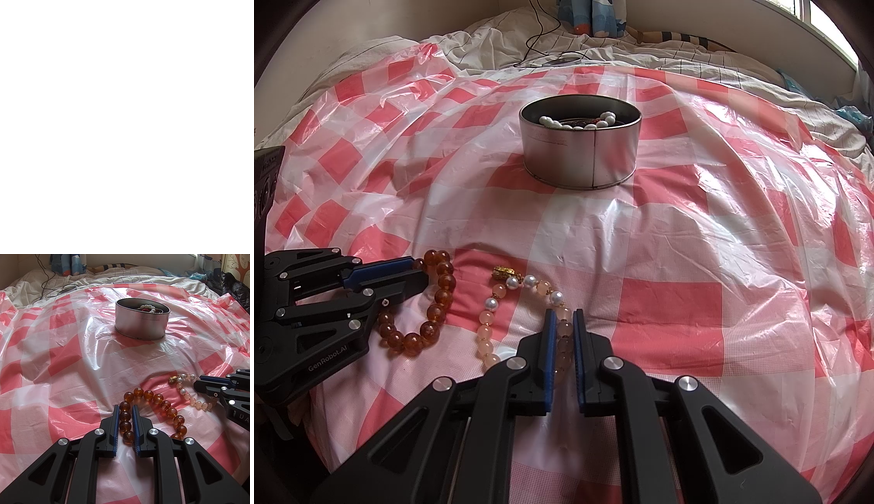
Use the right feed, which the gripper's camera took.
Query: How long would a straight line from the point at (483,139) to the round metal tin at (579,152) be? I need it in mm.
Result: 124 millimetres
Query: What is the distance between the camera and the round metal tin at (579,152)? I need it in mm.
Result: 146 millimetres
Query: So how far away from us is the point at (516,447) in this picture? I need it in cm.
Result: 7.5 centimetres
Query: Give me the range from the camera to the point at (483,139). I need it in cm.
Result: 20.9 centimetres
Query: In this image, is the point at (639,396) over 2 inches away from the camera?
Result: Yep
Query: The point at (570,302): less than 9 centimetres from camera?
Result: Nope
